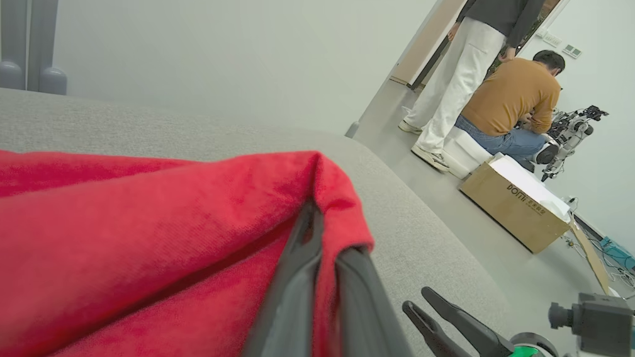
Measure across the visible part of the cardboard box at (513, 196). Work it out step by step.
Real size: about 59.2 cm
Edges: (478, 166), (559, 236)
Size in pixels = sqrt((559 - 478)^2 + (236 - 166)^2) = 107 px
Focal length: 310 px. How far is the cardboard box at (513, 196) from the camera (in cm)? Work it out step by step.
Distance from the camera = focal length * real size / size in pixels = 310 * 59.2 / 107 = 171.5 cm
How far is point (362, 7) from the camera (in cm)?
87.7
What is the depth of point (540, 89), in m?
2.010
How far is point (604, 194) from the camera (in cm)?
297.0
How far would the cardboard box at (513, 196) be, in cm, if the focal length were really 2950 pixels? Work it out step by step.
Distance from the camera = focal length * real size / size in pixels = 2950 * 59.2 / 107 = 1632.1 cm
